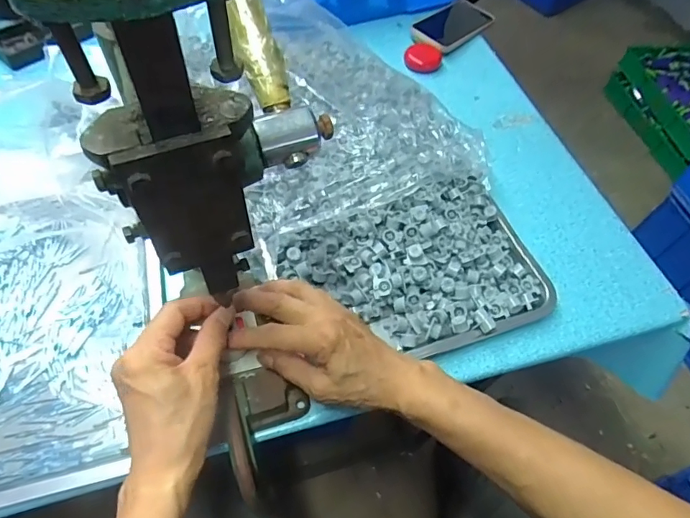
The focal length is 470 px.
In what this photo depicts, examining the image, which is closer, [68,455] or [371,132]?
[68,455]

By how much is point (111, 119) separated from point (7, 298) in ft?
1.177

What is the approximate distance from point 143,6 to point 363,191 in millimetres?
368

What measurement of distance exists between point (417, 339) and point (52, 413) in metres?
0.343

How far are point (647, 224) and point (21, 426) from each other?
57.18 inches

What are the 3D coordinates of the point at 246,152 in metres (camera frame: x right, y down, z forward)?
(-0.054, -0.059, 0.261)

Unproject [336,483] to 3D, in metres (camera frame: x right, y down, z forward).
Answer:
(-0.020, 0.499, 1.047)

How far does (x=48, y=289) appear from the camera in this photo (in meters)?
0.486

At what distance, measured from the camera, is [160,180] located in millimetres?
224

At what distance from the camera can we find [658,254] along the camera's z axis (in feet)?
4.244

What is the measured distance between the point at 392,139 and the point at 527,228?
0.643 ft

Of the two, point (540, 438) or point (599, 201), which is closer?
point (540, 438)

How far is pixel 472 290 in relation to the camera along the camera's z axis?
1.634 feet

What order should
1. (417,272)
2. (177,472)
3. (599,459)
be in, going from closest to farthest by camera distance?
(177,472), (599,459), (417,272)

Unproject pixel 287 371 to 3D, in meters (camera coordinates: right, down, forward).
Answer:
(-0.048, 0.095, 0.397)

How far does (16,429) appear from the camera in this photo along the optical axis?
0.411 m

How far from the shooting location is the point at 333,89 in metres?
0.631

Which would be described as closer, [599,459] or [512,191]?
[599,459]

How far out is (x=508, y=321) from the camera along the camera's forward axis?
485 millimetres

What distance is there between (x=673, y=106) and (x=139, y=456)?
6.102 feet

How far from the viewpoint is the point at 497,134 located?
0.653 metres

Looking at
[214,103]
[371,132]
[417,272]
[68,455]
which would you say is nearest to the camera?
[214,103]

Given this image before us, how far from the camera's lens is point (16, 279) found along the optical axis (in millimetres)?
488
